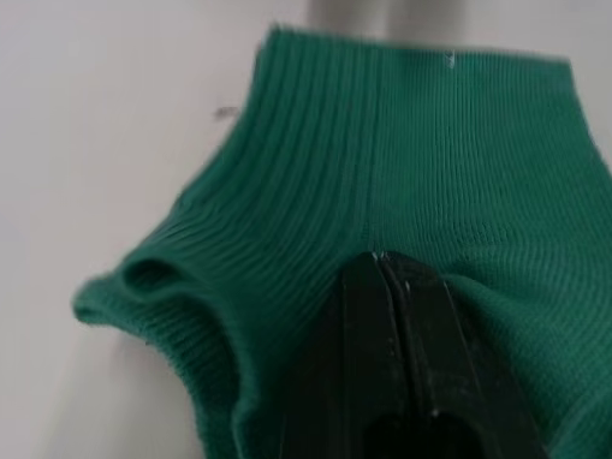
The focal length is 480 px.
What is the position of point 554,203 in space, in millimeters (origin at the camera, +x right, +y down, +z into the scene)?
(55, -6, 99)

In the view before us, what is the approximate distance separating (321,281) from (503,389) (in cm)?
3.9

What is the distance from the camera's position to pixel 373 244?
97 millimetres

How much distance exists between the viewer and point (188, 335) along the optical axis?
7.5cm

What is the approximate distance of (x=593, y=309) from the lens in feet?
0.245

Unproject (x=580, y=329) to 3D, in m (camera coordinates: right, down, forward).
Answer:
(0.044, 0.016, 0.072)

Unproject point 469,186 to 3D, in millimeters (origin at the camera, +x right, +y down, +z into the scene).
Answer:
(38, -10, 106)

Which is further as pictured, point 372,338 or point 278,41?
point 278,41

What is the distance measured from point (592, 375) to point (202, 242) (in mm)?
66

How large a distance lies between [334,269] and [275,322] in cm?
1.8

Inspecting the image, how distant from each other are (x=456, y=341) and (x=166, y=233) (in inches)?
2.09

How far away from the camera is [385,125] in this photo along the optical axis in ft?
0.365

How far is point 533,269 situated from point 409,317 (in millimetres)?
32

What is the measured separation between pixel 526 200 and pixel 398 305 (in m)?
0.052

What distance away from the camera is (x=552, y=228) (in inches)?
3.74

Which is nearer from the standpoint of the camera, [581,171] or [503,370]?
[503,370]

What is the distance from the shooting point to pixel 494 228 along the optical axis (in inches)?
3.83

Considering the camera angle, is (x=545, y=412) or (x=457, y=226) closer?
(x=545, y=412)

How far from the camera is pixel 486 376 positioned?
2.37 inches

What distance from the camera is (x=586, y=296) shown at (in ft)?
0.252

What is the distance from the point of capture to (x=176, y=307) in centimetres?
7.5
